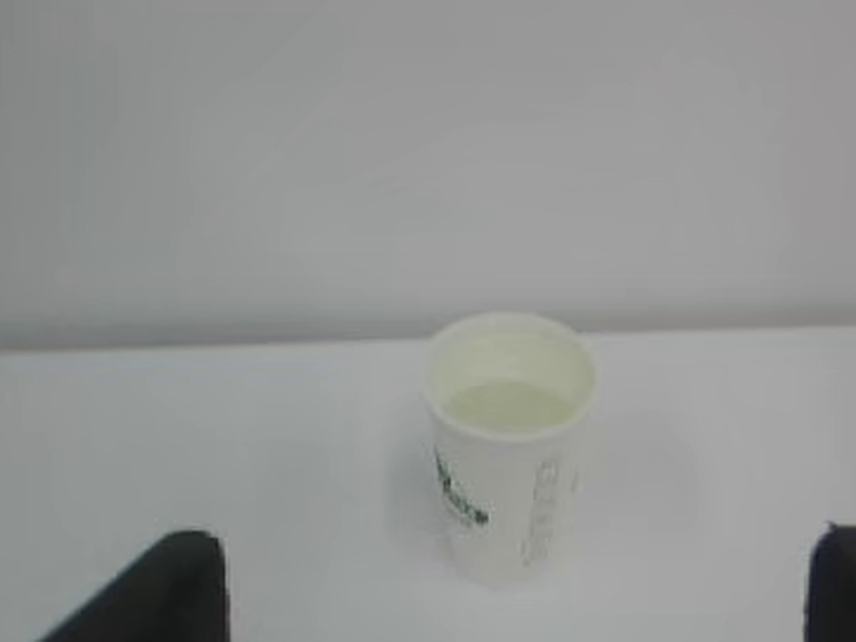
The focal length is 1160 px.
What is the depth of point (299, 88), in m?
0.642
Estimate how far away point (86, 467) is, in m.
0.650
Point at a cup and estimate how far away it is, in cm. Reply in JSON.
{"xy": [508, 451], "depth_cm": 50.5}
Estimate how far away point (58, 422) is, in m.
0.680
